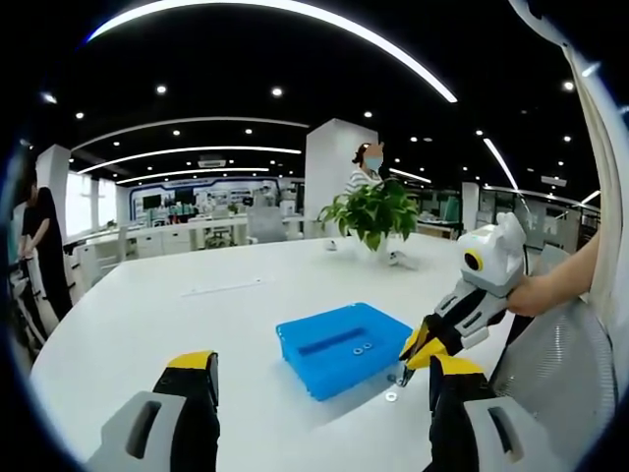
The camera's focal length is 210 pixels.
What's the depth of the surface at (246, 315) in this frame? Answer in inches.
Approximately 15.8 in

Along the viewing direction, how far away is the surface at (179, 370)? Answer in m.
Approximately 0.069 m

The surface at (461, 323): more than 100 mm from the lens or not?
Yes

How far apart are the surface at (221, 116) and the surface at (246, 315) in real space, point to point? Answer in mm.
Approximately 3791 mm

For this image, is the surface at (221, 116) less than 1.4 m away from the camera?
No

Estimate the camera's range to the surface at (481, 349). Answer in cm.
Approximately 26.9 cm

